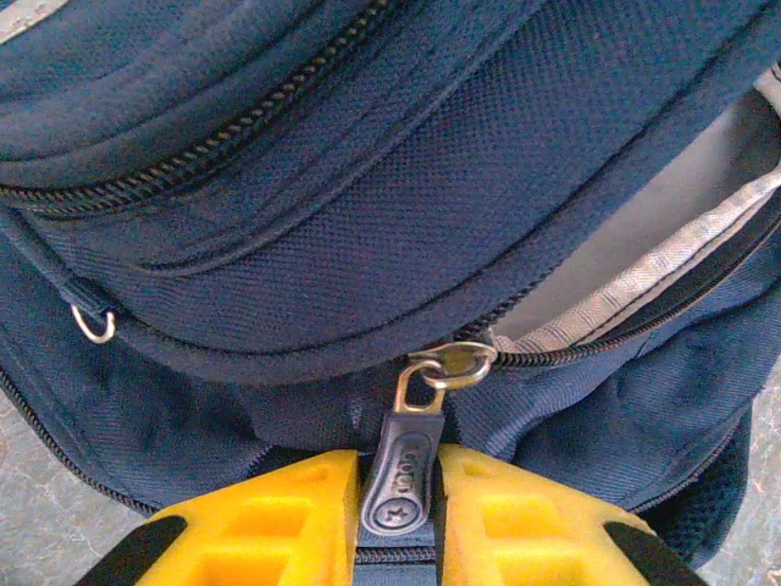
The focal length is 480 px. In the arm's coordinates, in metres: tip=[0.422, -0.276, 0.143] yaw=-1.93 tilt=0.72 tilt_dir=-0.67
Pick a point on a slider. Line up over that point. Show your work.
Slider: at (450, 364)
Spot straight below the gripper: (390, 471)
Gap right in the picture: about 0.006 m
Gap up in the picture: about 0.019 m
Picture right, in the arm's axes = (cos(yaw), sin(yaw)) = (cos(-1.93), sin(-1.93)) = (-0.352, -0.936)
Picture up, in the arm's axes = (-sin(yaw), cos(yaw)) = (0.936, -0.352)
Move = gap right * picture right + gap up * picture up = 0.006 * (-0.352, -0.936) + 0.019 * (0.936, -0.352) = (0.016, -0.012) m
Goal = tip + move = (0.422, -0.276) + (0.016, -0.012) = (0.438, -0.288) m
Length of the move = sqrt(0.016^2 + (-0.012)^2) = 0.02000 m
Lined up already (within 0.02 m)? 0.02000 >= 0.02, so no
